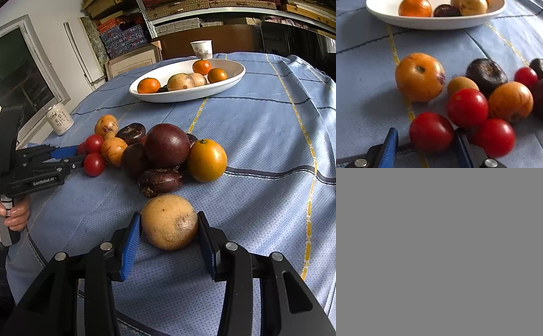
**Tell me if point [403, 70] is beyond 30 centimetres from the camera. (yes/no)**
No.

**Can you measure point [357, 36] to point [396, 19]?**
8.4 centimetres.

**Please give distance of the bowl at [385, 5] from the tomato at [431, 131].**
27.0 centimetres.

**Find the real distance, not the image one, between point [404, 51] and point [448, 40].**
6.1 centimetres.

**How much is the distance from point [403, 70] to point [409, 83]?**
1.3 centimetres.

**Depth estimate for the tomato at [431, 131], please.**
10.4 centimetres.

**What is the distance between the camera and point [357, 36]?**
23.1 centimetres.

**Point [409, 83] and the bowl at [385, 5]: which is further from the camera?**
The bowl at [385, 5].

